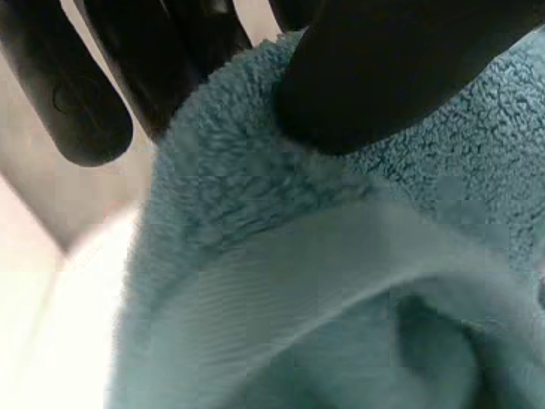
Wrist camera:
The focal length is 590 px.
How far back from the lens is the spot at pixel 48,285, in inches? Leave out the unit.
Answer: 26.4
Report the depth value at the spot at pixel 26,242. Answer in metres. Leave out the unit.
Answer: 0.680
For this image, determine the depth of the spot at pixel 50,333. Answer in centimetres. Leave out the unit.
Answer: 58.1
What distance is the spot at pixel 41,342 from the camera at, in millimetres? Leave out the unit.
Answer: 573
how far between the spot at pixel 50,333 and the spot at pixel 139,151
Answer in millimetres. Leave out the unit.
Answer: 253
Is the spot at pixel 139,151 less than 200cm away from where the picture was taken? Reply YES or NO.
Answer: YES
